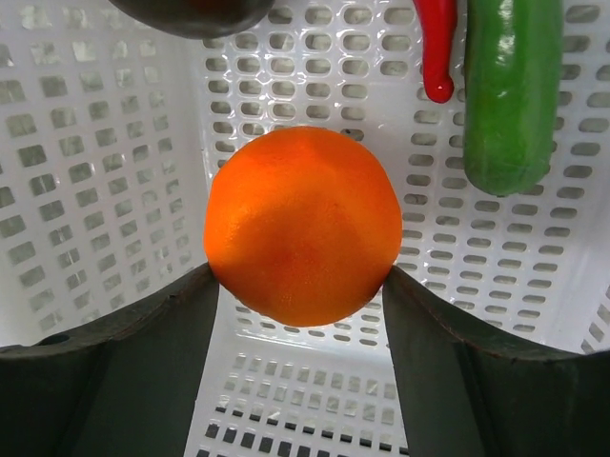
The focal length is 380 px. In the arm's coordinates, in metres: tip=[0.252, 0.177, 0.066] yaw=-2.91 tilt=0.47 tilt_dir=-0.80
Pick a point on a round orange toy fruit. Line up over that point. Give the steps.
Round orange toy fruit: pixel (303, 232)
Going straight down, the gripper lands at: (299, 272)
Gap right in the picture ≈ 0.007 m
Gap up in the picture ≈ 0.027 m
Picture right, in the arm's axes = (cos(yaw), sin(yaw)) = (cos(-2.91), sin(-2.91)) = (-0.973, -0.230)
Picture up, in the arm's axes = (-sin(yaw), cos(yaw)) = (0.230, -0.973)
Move = gap right × picture right + gap up × picture up = 0.007 × (-0.973, -0.230) + 0.027 × (0.230, -0.973) = (-0.001, -0.028) m
Goal = tip + move = (0.252, 0.177) + (-0.001, -0.028) = (0.251, 0.149) m
Length of the move = √((-0.001)² + (-0.028)²) = 0.028 m
Lined up before the move (within 0.02 m)? 0.028 ≥ 0.02, so no
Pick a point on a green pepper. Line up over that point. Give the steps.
Green pepper: pixel (513, 38)
Going straight down, the gripper lands at: (299, 272)
Gap right in the picture ≈ 0.064 m
Gap up in the picture ≈ 0.085 m
Picture right, in the arm's axes = (cos(yaw), sin(yaw)) = (cos(-2.91), sin(-2.91)) = (-0.973, -0.230)
Picture up, in the arm's axes = (-sin(yaw), cos(yaw)) = (0.230, -0.973)
Move = gap right × picture right + gap up × picture up = 0.064 × (-0.973, -0.230) + 0.085 × (0.230, -0.973) = (-0.043, -0.097) m
Goal = tip + move = (0.252, 0.177) + (-0.043, -0.097) = (0.209, 0.080) m
Length of the move = √((-0.043)² + (-0.097)²) = 0.106 m
Lined up before the move (within 0.02 m)? 0.106 ≥ 0.02, so no
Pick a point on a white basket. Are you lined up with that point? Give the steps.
White basket: pixel (107, 95)
Going straight down, the gripper lands at: (299, 272)
Gap right in the picture ≈ -0.077 m
Gap up in the picture ≈ 0.064 m
Picture right, in the arm's axes = (cos(yaw), sin(yaw)) = (cos(-2.91), sin(-2.91)) = (-0.973, -0.230)
Picture up, in the arm's axes = (-sin(yaw), cos(yaw)) = (0.230, -0.973)
Move = gap right × picture right + gap up × picture up = -0.077 × (-0.973, -0.230) + 0.064 × (0.230, -0.973) = (0.090, -0.045) m
Goal = tip + move = (0.252, 0.177) + (0.090, -0.045) = (0.342, 0.132) m
Length of the move = √(0.090² + (-0.045)²) = 0.101 m
Lined up (within 0.02 m)? 0.101 ≥ 0.02, so no
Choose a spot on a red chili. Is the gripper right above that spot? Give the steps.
Red chili: pixel (437, 14)
Going straight down, the gripper lands at: (299, 272)
Gap right in the picture ≈ 0.041 m
Gap up in the picture ≈ 0.091 m
Picture right, in the arm's axes = (cos(yaw), sin(yaw)) = (cos(-2.91), sin(-2.91)) = (-0.973, -0.230)
Picture up, in the arm's axes = (-sin(yaw), cos(yaw)) = (0.230, -0.973)
Move = gap right × picture right + gap up × picture up = 0.041 × (-0.973, -0.230) + 0.091 × (0.230, -0.973) = (-0.019, -0.098) m
Goal = tip + move = (0.252, 0.177) + (-0.019, -0.098) = (0.233, 0.079) m
Length of the move = √((-0.019)² + (-0.098)²) = 0.100 m
Lined up (within 0.02 m)? 0.100 ≥ 0.02, so no
